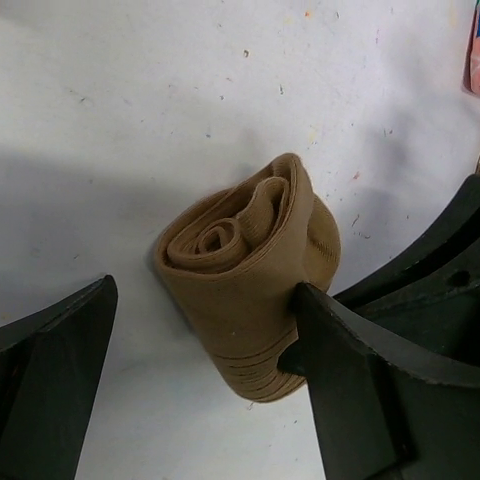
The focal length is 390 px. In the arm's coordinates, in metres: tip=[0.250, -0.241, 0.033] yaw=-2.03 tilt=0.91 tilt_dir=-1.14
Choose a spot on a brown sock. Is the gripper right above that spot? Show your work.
Brown sock: pixel (233, 257)
Spot straight below the gripper: (203, 289)
Error right in the picture ≈ 0.004 m
Error up in the picture ≈ 0.014 m
Picture right, in the arm's axes = (cos(yaw), sin(yaw)) = (cos(-2.03), sin(-2.03)) = (-0.443, -0.896)
Picture up, in the arm's axes = (-sin(yaw), cos(yaw)) = (0.896, -0.443)
Move = error right · picture right + error up · picture up = 0.004 · (-0.443, -0.896) + 0.014 · (0.896, -0.443) = (0.011, -0.010) m
New position = tip + move = (0.250, -0.241) + (0.011, -0.010) = (0.261, -0.251) m
Length of the move = √(0.011² + (-0.010)²) = 0.015 m
Lined up (within 0.02 m)? 0.015 < 0.02, so yes
